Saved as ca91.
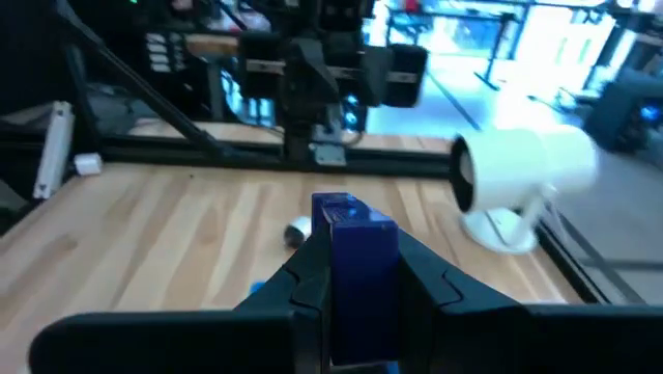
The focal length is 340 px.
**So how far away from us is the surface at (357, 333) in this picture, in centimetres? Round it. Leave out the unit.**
8

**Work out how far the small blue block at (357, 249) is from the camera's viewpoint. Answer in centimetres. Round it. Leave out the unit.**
8

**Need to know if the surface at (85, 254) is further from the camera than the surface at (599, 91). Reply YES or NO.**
NO.

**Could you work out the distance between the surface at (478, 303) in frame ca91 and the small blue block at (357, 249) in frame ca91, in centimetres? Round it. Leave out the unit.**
3

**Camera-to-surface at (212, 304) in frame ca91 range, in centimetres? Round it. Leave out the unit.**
37

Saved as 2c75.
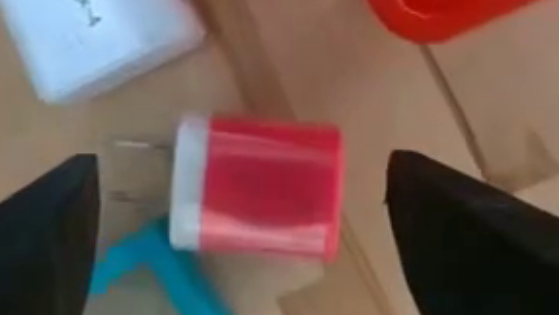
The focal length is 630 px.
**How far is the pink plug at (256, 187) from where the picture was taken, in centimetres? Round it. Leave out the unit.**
14

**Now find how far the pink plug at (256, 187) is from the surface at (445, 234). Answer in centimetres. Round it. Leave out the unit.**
5

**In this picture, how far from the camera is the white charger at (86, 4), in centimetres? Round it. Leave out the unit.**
13

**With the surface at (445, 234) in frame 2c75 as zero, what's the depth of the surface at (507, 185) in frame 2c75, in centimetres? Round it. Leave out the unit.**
7

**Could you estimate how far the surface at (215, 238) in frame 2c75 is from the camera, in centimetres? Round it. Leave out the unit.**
14

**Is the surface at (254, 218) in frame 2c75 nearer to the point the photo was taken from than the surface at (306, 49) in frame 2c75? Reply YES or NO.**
YES.

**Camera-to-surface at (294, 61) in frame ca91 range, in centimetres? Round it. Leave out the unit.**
30

